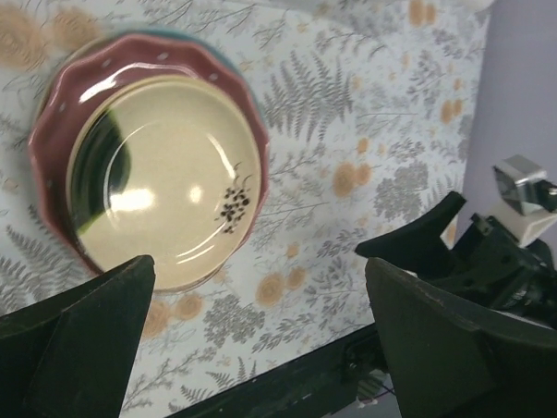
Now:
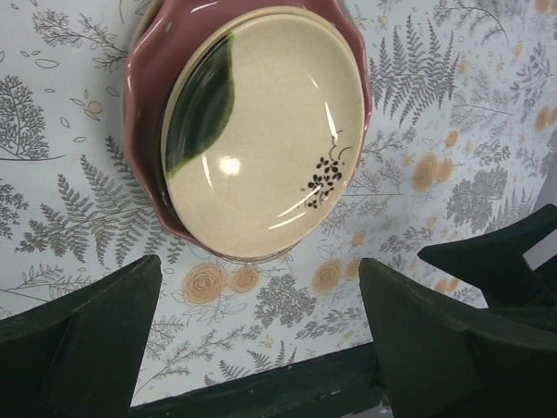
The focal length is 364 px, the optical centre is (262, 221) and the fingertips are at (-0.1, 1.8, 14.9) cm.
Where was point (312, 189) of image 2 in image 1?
[226, 217]
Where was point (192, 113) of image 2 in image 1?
[88, 177]
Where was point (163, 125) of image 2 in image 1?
[66, 191]
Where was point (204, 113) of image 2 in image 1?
[103, 174]
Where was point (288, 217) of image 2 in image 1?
[208, 245]
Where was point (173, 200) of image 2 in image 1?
[89, 252]
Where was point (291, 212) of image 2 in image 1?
[210, 240]
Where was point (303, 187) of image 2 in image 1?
[216, 217]
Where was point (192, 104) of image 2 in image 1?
[87, 170]
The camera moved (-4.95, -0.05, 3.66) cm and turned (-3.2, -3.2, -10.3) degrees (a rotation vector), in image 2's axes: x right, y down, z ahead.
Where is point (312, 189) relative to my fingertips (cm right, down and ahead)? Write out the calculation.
In image 1: (226, 217)
Lens distortion: small
With the camera's turn undone = (226, 217) rotated by (3.2, 3.2, 10.3) degrees = (249, 192)
Shift in x = 249 - 312 = -63 px
Pixels from centre = 249 - 262 = -13 px
Depth = (focal length · move right - pixels from centre · move ahead) / shift = (364 · (-4.95) - (-13) · 3.66) / (-63) = (-1801.8 - (-47.58)) / (-63) = -1754.22 / (-63) = 27.8 cm
Right of the camera = (x - centre x) · depth / focal length = (312 - 262) · 27.8 / 364 = 3.8 cm
Down from the camera = (y - centre y) · depth / focal length = (189 - 221) · 27.8 / 364 = -2.4 cm
From the fingertips = (right, down, depth) - fingertips = (3.8, -2.4, 27.8) - (-0.1, 1.8, 14.9) = (3.9, -4.2, 12.9) cm
Between the fingers? no
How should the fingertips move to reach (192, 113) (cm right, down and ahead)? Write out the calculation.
In image 1: (88, 177)
Lens distortion: small
With the camera's turn undone = (88, 177) rotated by (3.2, 3.2, 10.3) degrees = (123, 129)
Shift in x = 123 - 192 = -69 px
Pixels from centre = 123 - 262 = -139 px
Depth = (focal length · move right - pixels from centre · move ahead) / shift = (364 · (-4.95) - (-139) · 3.66) / (-69) = (-1801.8 - (-508.74)) / (-69) = -1293.06 / (-69) = 18.7 cm
Right of the camera = (x - centre x) · depth / focal length = (192 - 262) · 18.7 / 364 = -3.6 cm
Down from the camera = (y - centre y) · depth / focal length = (113 - 221) · 18.7 / 364 = -5.5 cm
From the fingertips = (right, down, depth) - fingertips = (-3.6, -5.5, 18.7) - (-0.1, 1.8, 14.9) = (-3.5, -7.3, 3.8) cm
Between the fingers? no
